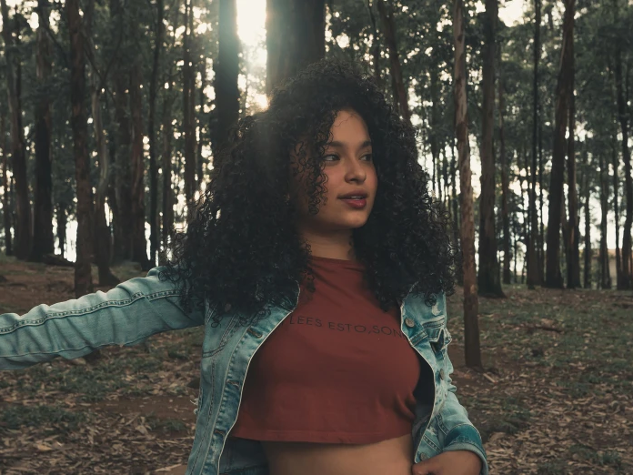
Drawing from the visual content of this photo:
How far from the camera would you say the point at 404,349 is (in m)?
2.32

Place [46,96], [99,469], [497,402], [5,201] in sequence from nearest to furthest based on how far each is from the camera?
1. [99,469]
2. [497,402]
3. [46,96]
4. [5,201]

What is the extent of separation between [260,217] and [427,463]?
3.18ft

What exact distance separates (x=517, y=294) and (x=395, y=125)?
20.3 m

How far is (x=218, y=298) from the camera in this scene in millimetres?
2227

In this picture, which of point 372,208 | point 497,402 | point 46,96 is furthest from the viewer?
point 46,96

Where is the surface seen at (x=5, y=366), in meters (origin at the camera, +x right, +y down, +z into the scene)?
(-0.84, 0.35, 1.91)

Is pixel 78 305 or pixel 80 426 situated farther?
pixel 80 426

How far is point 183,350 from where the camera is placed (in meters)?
11.3

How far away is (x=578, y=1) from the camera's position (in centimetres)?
2679

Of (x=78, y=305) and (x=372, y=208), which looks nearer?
(x=78, y=305)

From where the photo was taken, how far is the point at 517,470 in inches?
256

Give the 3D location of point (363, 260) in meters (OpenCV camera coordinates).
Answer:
(0.17, 0.08, 2.50)

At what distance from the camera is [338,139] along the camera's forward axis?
2.43 meters

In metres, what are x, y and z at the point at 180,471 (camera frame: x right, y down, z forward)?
(-1.03, 1.77, 5.38)

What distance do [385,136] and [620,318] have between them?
660 inches

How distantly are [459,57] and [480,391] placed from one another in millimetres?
4626

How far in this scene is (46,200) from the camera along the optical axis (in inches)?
906

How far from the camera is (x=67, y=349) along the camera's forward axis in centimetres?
201

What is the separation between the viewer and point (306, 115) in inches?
97.1

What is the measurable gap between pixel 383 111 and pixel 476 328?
839cm

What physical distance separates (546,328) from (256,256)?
45.5 ft

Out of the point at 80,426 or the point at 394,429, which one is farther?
the point at 80,426
